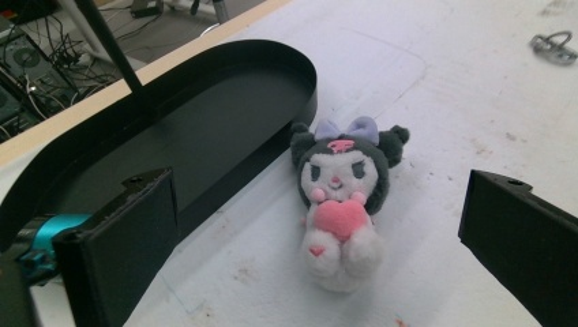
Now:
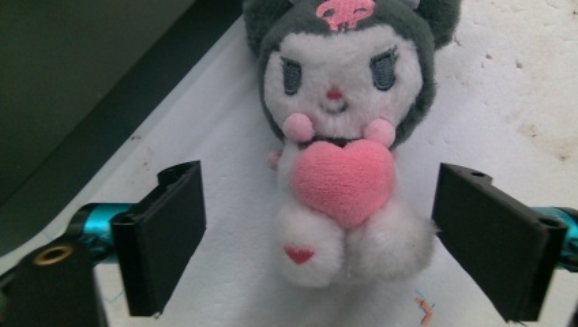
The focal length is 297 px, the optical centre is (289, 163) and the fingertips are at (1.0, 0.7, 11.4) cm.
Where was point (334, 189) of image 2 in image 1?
[334, 217]
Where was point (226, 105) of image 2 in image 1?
[275, 196]
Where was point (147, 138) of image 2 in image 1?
[226, 212]
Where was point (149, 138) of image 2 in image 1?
[227, 212]
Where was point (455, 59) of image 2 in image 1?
[412, 174]
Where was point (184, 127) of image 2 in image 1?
[249, 207]
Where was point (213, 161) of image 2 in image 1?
[265, 227]
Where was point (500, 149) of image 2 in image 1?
[444, 225]
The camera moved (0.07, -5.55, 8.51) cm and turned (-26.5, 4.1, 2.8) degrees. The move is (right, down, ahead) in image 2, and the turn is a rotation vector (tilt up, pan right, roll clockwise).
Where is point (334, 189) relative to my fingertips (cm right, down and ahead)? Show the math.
In image 1: (334, 217)
Lens distortion: small
Without the rotation = (334, 217) rotated by (26.5, -4.1, -2.8) degrees = (312, 75)
Parallax in y = 75 − 189 = -114 px
Pixels from centre = 75 − 163 = -88 px
Depth = (focal length × move down − pixels from centre × move ahead) ÷ parallax = (297 × (-5.55) − (-88) × 8.51) ÷ (-114) = (-1648.35 − (-748.88)) ÷ (-114) = -899.47 ÷ (-114) = 7.9 cm
Right of the camera = (x − centre x) × depth ÷ focal length = (334 − 289) × 7.9 ÷ 297 = 1.2 cm
Down from the camera = (y − centre y) × depth ÷ focal length = (189 − 163) × 7.9 ÷ 297 = 0.7 cm
From the fingertips = (right, down, depth) − fingertips = (1.2, 0.7, 7.9) − (1.0, 0.7, 11.4) = (0.2, 0.0, -3.5) cm
Would closing now pinch that exact spot? maybe
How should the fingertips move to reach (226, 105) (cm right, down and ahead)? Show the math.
In image 1: (275, 196)
Lens distortion: small
Without the rotation = (275, 196) rotated by (26.5, -4.1, -2.8) degrees = (250, 55)
Parallax in y = 55 − 105 = -50 px
Pixels from centre = 55 − 163 = -108 px
Depth = (focal length × move down − pixels from centre × move ahead) ÷ parallax = (297 × (-5.55) − (-108) × 8.51) ÷ (-50) = (-1648.35 − (-919.08)) ÷ (-50) = -729.27 ÷ (-50) = 14.6 cm
Right of the camera = (x − centre x) × depth ÷ focal length = (226 − 289) × 14.6 ÷ 297 = -3.1 cm
Down from the camera = (y − centre y) × depth ÷ focal length = (105 − 163) × 14.6 ÷ 297 = -2.9 cm
From the fingertips = (right, down, depth) − fingertips = (-3.1, -2.9, 14.6) − (1.0, 0.7, 11.4) = (-4.1, -3.6, 3.2) cm
Would closing now pinch that exact spot? no
